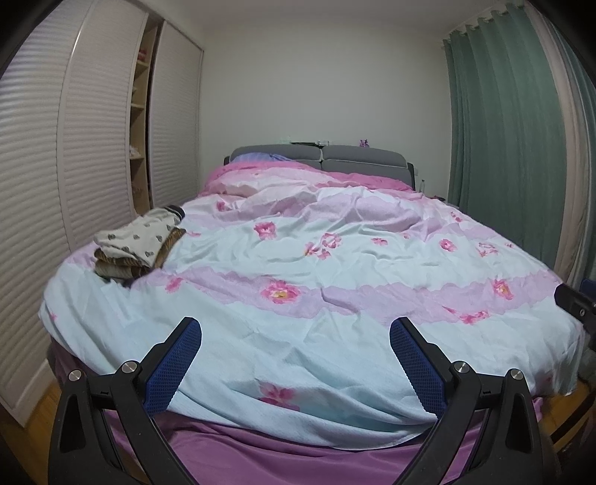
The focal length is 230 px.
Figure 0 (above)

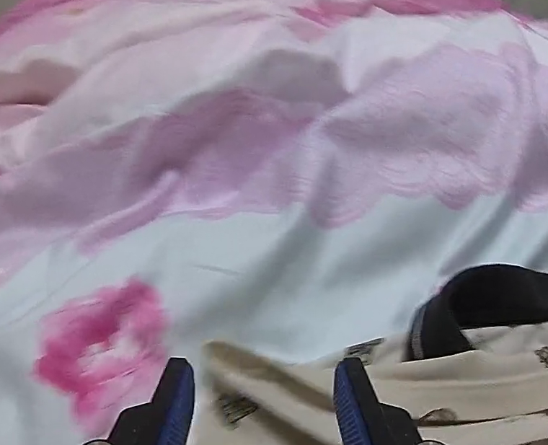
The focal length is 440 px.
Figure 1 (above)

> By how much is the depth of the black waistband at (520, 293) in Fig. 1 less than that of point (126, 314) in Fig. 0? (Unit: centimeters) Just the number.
14.1
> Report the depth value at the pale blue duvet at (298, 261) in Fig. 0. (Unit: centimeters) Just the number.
54.2
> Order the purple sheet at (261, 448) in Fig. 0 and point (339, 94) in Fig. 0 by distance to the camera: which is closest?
purple sheet at (261, 448) in Fig. 0
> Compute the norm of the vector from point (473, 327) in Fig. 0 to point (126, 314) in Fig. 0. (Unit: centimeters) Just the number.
63.9
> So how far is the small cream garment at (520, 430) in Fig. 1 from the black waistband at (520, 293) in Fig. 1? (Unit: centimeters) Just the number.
7.5
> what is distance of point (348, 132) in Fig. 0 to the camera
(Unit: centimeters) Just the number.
216.8
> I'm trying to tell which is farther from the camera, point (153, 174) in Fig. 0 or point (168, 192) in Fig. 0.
point (168, 192) in Fig. 0
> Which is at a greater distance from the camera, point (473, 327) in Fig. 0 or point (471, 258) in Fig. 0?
point (471, 258) in Fig. 0
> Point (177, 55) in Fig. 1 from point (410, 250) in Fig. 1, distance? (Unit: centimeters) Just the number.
22.9
